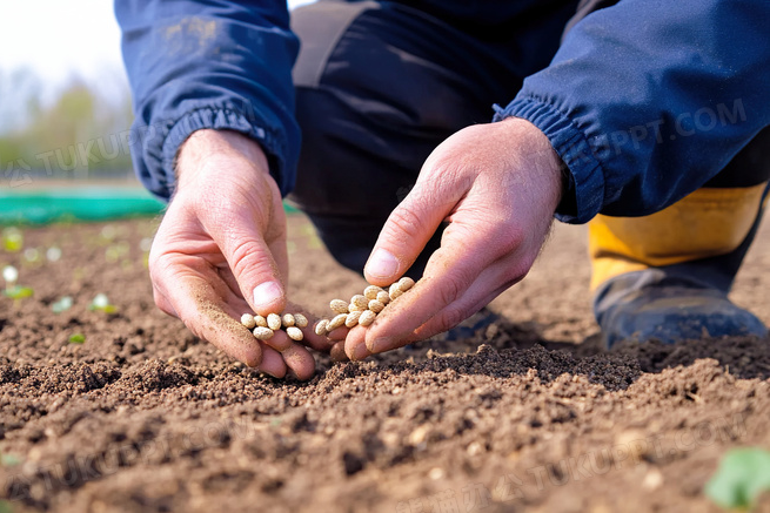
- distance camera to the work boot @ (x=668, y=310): 67.2cm.
